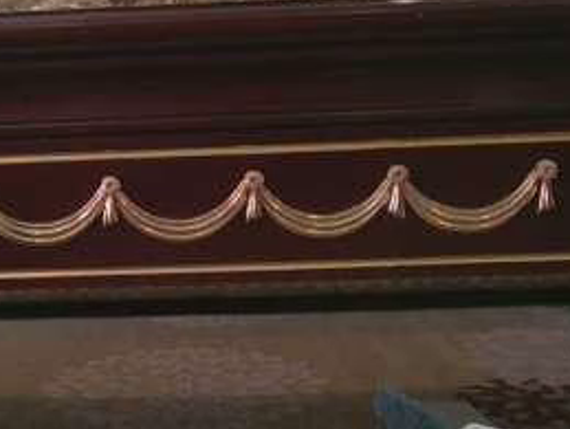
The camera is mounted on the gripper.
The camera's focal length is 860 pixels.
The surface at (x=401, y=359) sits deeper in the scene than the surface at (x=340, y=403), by 229 millimetres.
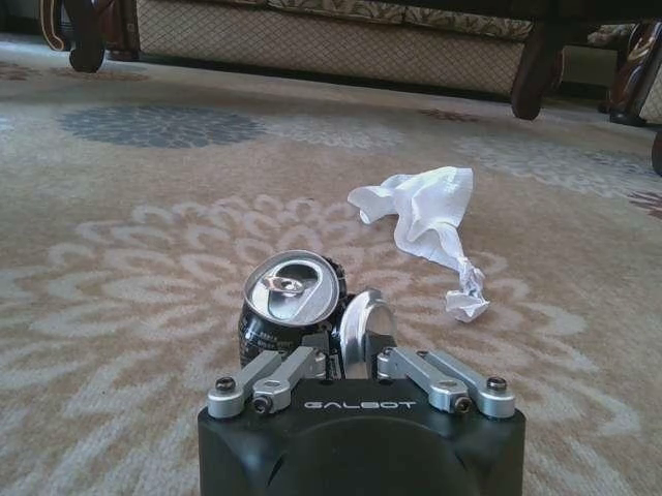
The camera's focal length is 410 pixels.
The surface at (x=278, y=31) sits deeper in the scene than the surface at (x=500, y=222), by 1163 millimetres.
